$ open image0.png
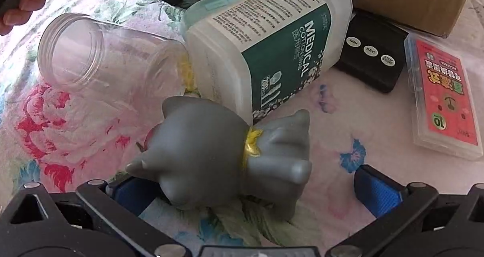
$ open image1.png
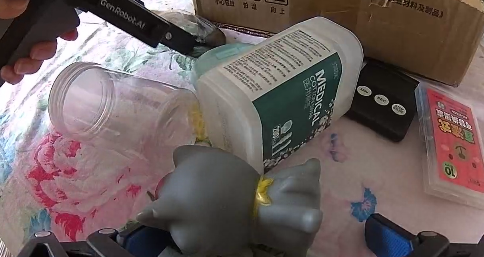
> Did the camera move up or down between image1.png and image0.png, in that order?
down
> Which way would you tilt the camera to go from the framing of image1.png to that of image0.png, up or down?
down
